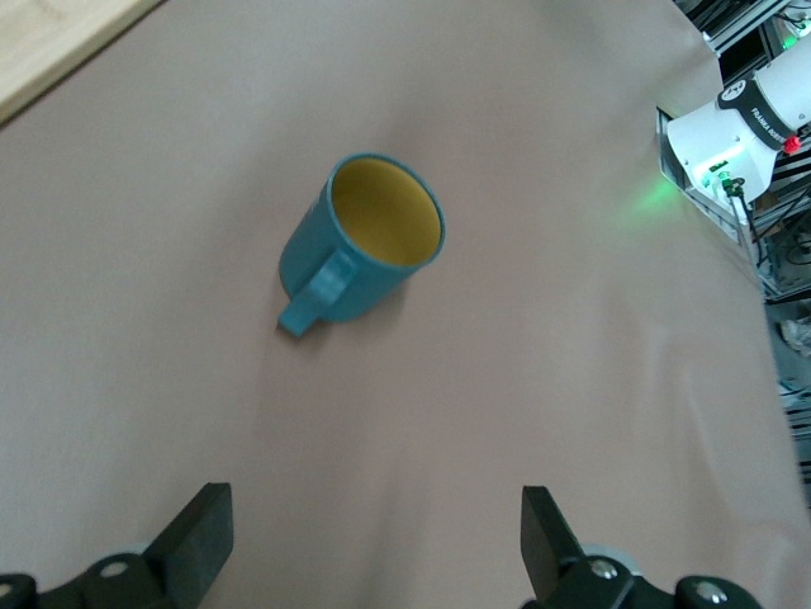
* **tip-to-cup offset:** Left 2 centimetres, up 10 centimetres and forward 19 centimetres
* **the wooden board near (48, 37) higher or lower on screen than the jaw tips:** Higher
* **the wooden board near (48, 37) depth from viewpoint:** 31 centimetres
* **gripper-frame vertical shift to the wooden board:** Up 22 centimetres
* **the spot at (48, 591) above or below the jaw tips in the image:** Below
